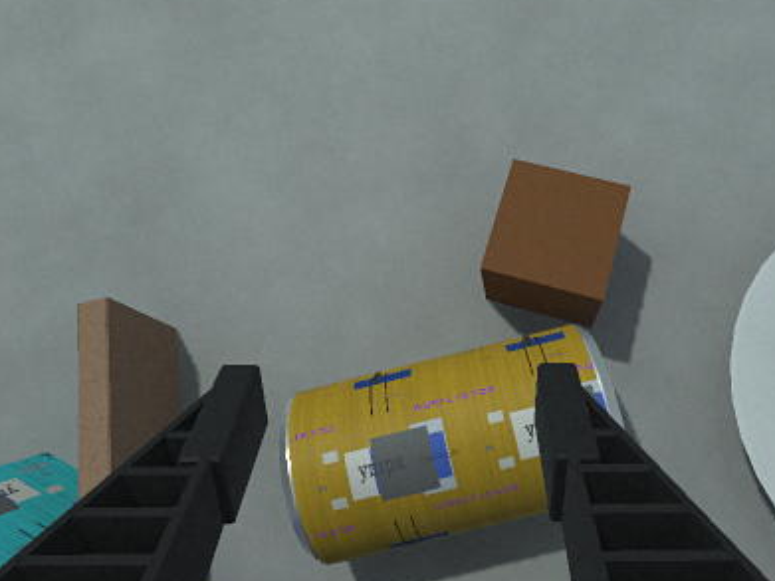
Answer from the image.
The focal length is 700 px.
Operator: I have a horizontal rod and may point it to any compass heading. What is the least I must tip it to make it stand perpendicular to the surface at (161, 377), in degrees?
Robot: 0
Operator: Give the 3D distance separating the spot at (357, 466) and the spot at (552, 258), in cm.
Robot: 10.8
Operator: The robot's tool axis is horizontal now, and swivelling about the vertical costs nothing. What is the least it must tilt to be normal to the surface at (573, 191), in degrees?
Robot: 90
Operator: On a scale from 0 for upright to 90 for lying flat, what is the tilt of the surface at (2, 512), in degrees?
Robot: 16
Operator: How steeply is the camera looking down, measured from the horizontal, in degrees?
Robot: 71
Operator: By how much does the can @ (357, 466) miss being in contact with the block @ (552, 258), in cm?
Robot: 0.9
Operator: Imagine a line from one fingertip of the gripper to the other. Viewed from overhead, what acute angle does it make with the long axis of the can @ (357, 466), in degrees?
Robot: 13
